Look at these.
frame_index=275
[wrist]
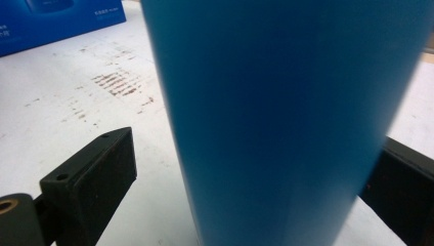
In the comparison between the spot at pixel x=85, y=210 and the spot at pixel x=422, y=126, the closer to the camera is the spot at pixel x=85, y=210.
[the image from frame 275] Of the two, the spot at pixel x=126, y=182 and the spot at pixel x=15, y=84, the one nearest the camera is the spot at pixel x=126, y=182.
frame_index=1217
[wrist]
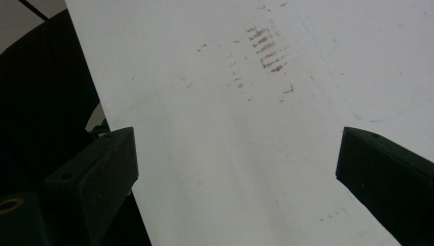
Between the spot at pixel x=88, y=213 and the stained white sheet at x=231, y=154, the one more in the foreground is the spot at pixel x=88, y=213.
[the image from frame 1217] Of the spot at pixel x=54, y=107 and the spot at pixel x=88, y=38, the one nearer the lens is the spot at pixel x=88, y=38.
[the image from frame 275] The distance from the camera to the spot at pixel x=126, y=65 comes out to 0.303 meters.
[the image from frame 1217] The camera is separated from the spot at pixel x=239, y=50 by 0.304 meters.
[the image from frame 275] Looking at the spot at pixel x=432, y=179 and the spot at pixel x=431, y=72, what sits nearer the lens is the spot at pixel x=432, y=179.
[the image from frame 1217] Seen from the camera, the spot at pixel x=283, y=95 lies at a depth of 0.293 meters.
